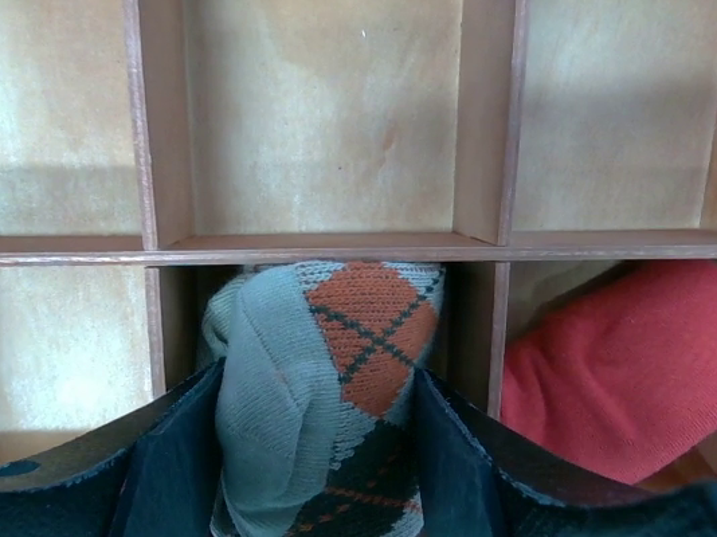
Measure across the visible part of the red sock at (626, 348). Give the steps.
Actual span ≈ 4.9 cm
Edges: (591, 296), (692, 446)
Span in pixels = √((692 - 591)² + (446 - 296)²) = 181 px
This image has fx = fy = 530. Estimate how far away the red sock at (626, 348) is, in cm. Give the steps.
Distance from the camera = focal length · actual span / span in pixels = 530 · 4.9 / 181 = 14.3 cm
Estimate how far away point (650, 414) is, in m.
0.140
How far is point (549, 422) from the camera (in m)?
0.152
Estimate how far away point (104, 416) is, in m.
0.178
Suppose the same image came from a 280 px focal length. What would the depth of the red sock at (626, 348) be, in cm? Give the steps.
Distance from the camera = focal length · actual span / span in pixels = 280 · 4.9 / 181 = 7.6 cm
